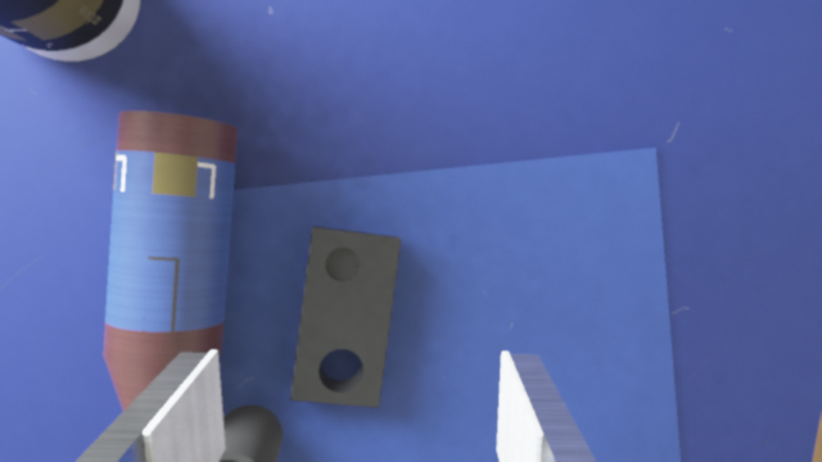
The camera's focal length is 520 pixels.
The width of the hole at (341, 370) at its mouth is 2.0 cm.
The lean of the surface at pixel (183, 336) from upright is 57 degrees.
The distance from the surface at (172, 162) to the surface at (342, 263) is 8.2 cm.
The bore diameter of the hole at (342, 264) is 1.5 cm.
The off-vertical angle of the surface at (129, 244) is 66 degrees.
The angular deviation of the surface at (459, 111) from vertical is 90 degrees.
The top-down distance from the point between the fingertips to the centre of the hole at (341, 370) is 3.1 cm.
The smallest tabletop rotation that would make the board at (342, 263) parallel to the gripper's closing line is 83 degrees.
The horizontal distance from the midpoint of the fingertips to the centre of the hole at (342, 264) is 1.8 cm.
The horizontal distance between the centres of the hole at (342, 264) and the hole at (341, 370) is 4.8 cm.
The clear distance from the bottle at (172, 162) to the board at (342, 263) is 3.1 cm.
